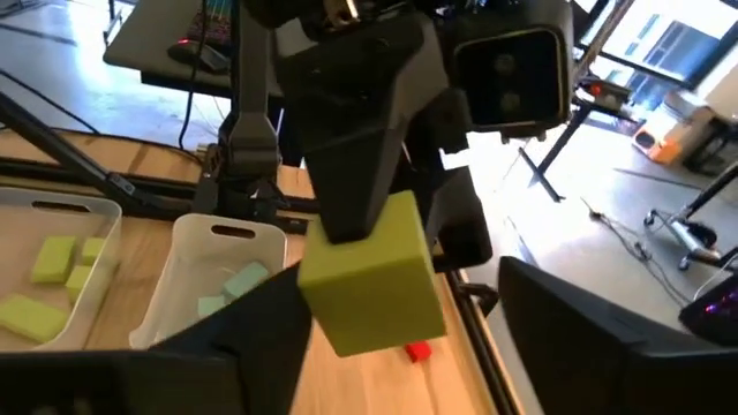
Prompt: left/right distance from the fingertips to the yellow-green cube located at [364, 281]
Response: 1.3 cm to the left, approximately.

